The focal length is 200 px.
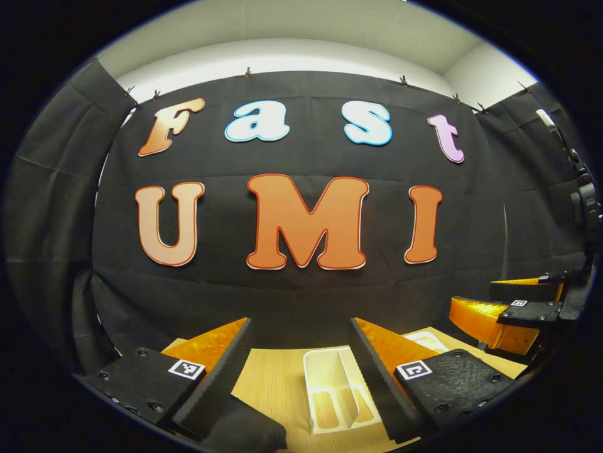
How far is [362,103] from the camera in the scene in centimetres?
60.5

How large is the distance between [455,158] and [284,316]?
0.977m

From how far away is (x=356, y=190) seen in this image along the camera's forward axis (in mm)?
599

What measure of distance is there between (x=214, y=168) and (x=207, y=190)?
8.5cm

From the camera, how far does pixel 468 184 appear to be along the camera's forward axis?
637 mm

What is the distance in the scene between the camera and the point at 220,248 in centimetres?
58.7

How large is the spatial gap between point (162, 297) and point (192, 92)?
968mm

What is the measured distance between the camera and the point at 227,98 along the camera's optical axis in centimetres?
59.5

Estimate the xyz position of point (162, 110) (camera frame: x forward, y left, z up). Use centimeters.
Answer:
(58.0, 60.7, 58.4)

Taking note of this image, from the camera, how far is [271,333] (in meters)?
0.608

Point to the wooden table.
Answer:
(276, 384)

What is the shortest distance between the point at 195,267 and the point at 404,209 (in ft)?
2.398

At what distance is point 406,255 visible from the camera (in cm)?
61.2

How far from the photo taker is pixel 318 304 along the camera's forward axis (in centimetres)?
61.3

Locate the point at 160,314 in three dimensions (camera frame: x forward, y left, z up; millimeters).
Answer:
(582, 564, -397)
